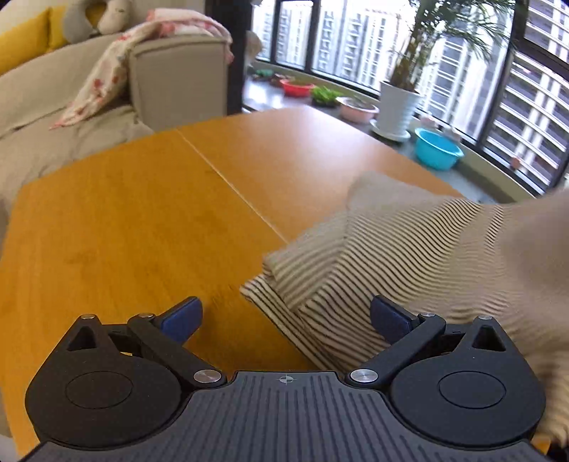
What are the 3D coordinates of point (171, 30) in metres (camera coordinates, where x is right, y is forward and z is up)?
(-0.301, 0.501, 0.547)

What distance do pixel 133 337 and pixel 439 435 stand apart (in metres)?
0.091

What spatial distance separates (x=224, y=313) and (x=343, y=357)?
0.256ft

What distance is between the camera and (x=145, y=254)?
7.33 inches

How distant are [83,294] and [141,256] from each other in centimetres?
5.7

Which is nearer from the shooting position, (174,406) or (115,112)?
(174,406)

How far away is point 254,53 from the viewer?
1.354m

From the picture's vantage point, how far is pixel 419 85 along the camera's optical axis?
1.560 metres

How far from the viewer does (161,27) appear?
48.4cm

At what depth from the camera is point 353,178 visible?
29.8 centimetres

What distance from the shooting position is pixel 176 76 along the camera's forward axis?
51.8cm

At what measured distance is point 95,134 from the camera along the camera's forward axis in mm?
501

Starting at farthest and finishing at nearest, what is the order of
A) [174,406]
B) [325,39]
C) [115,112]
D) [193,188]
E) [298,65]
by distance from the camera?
[298,65] → [325,39] → [115,112] → [193,188] → [174,406]

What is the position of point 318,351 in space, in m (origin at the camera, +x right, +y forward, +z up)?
(0.019, 0.141, -0.066)

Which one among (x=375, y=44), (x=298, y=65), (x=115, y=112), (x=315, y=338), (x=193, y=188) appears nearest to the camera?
(x=315, y=338)

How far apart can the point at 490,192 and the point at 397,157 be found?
1.659 meters

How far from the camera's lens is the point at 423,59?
1.302 metres

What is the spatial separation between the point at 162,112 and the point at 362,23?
2.332 m

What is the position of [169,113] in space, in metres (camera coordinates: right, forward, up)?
(-0.289, 0.571, 0.304)

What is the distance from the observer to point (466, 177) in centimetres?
151.3

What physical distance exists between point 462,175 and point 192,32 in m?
1.798

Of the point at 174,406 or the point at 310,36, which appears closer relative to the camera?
the point at 174,406

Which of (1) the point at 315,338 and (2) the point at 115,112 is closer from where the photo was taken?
(1) the point at 315,338
